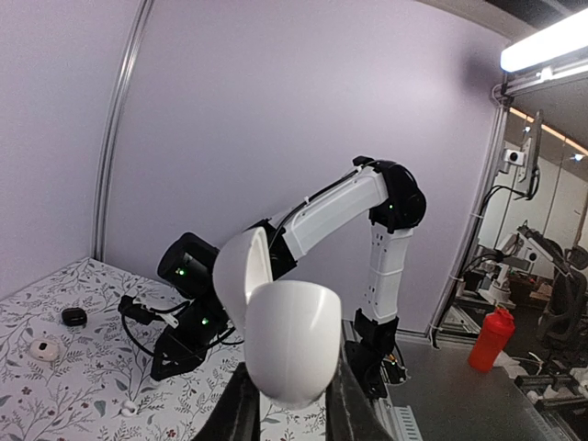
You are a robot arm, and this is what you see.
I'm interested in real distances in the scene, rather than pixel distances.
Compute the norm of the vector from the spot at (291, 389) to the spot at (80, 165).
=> They're about 839 mm apart.
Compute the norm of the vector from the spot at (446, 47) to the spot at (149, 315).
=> They're about 892 mm apart.
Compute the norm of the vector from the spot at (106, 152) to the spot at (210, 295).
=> They're about 622 mm apart.
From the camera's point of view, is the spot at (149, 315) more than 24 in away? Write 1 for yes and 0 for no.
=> 0
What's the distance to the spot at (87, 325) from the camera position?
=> It's 511 mm away.
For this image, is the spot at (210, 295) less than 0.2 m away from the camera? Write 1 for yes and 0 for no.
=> 0
